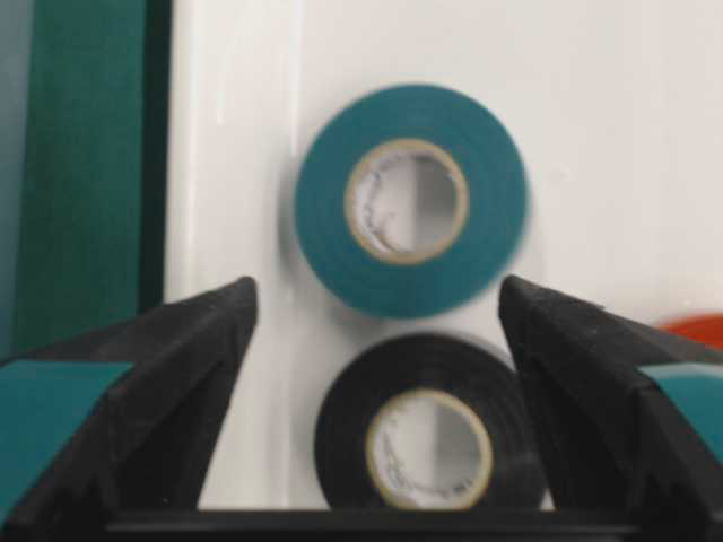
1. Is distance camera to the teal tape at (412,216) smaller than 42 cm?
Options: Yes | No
Yes
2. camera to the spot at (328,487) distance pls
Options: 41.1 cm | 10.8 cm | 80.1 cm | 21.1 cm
21.1 cm
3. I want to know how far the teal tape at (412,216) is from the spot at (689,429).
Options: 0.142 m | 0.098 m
0.142 m
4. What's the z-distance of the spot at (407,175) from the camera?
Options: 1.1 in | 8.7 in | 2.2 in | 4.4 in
8.7 in
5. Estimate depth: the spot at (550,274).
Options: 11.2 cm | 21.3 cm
21.3 cm
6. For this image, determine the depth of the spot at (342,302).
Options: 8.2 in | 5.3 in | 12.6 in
8.2 in
